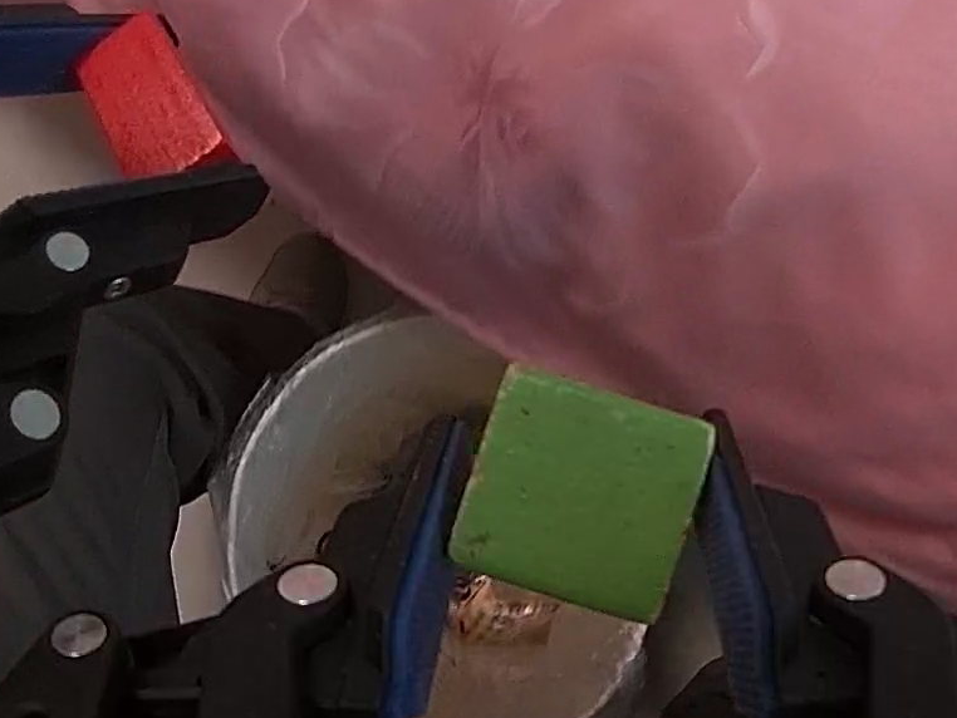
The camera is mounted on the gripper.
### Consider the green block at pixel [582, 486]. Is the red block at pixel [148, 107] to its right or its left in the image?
left

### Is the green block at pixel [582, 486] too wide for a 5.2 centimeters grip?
No

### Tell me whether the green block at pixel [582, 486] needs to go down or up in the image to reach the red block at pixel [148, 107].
up

